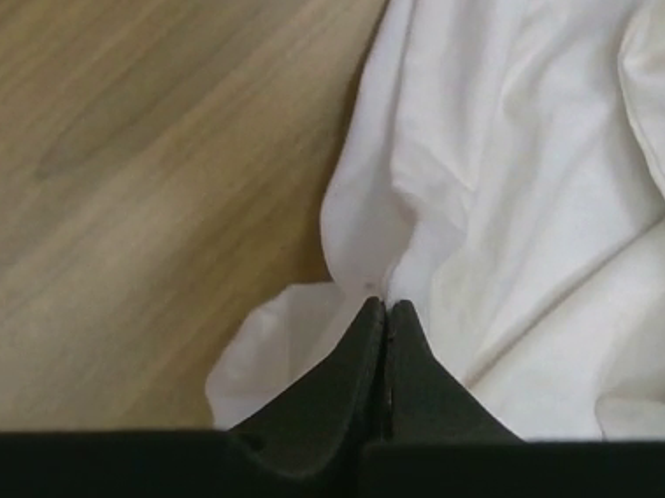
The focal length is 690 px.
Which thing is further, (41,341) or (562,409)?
(562,409)

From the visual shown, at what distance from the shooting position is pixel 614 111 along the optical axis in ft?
0.765

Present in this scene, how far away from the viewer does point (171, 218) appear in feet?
0.732

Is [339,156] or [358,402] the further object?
[339,156]

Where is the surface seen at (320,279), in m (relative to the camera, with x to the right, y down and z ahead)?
(-0.004, 0.010, 0.233)

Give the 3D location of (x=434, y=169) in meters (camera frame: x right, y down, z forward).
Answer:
(0.032, -0.025, 0.214)

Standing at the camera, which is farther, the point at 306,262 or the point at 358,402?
the point at 306,262

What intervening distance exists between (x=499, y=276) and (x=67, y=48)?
153 millimetres

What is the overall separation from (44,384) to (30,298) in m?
0.027

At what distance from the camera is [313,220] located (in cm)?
23.1

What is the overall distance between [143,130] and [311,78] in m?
0.055

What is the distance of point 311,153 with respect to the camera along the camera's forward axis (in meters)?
0.228

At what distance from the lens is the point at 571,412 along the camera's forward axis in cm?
24.2

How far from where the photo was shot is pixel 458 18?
22.0 centimetres

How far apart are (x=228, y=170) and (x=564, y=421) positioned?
147 mm

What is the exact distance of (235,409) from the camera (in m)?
0.227

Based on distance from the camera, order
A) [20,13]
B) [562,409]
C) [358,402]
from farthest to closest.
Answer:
1. [562,409]
2. [20,13]
3. [358,402]

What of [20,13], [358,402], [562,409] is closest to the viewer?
[358,402]

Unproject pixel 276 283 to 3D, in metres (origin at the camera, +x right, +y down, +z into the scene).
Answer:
(-0.018, 0.011, 0.231)

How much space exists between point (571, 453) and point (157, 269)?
20.3cm

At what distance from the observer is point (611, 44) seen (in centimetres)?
22.7

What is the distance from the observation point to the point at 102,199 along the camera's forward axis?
21.9 cm

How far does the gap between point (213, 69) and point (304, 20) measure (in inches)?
1.32
